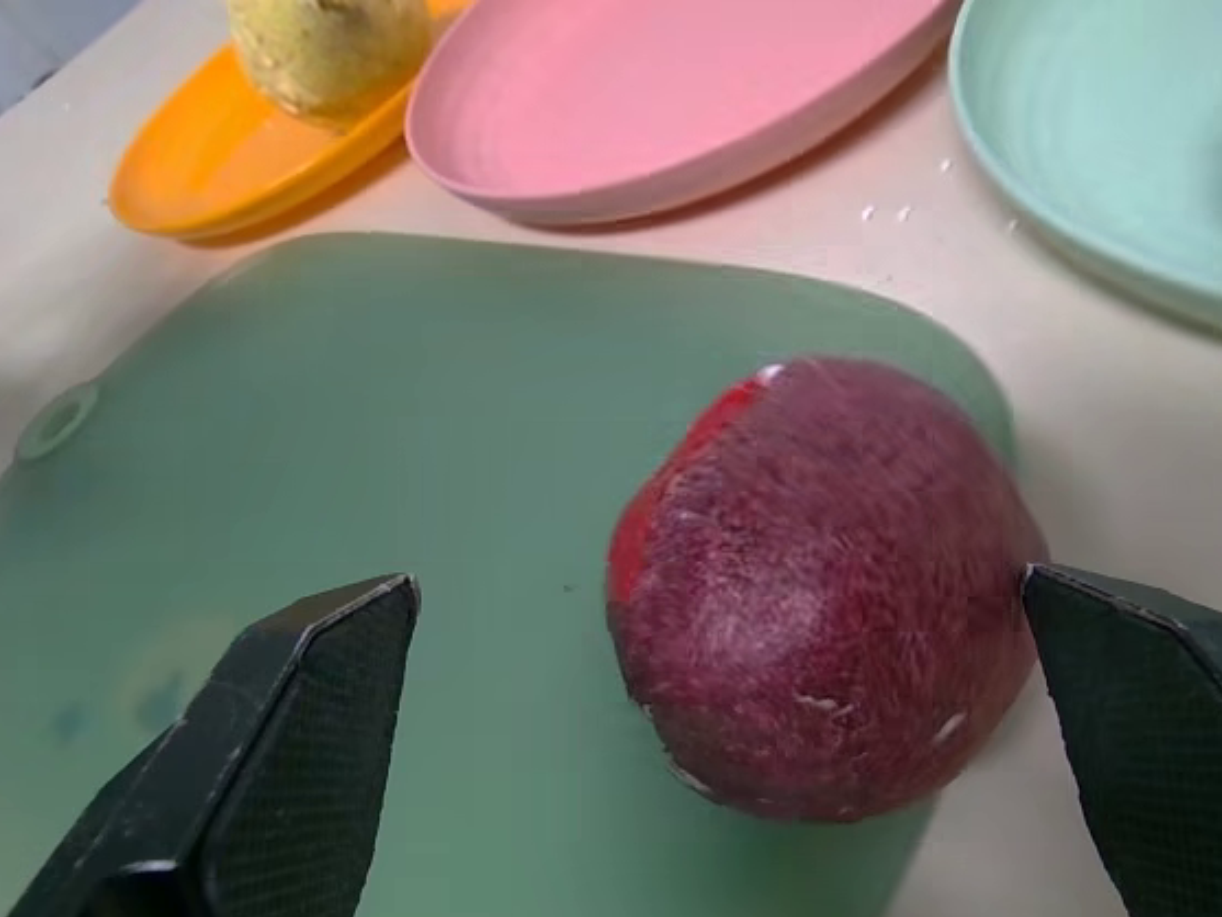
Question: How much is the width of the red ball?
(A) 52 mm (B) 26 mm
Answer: (A) 52 mm

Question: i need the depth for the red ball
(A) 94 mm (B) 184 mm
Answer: (A) 94 mm

